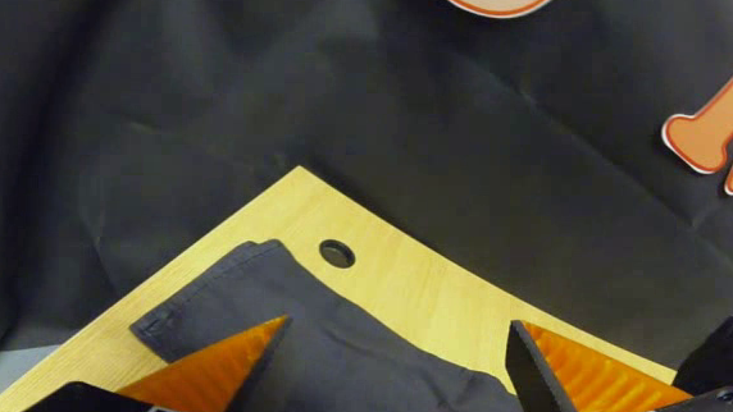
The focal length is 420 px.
### depth of the spot at pixel (110,77)
a. 40.3 centimeters b. 57.2 centimeters c. 81.0 centimeters d. 114.8 centimeters
b

### Okay, the spot at pixel (697,252) versus the spot at pixel (602,296): which one's closer to the camera?
a. the spot at pixel (697,252) b. the spot at pixel (602,296)
a

### Does the gap between the lens and the spot at pixel (108,109) exceed 100 centimeters?
a. Yes b. No
b

### For this image, determine the depth of the spot at pixel (570,250).
a. 96.0 centimeters b. 62.5 centimeters
b

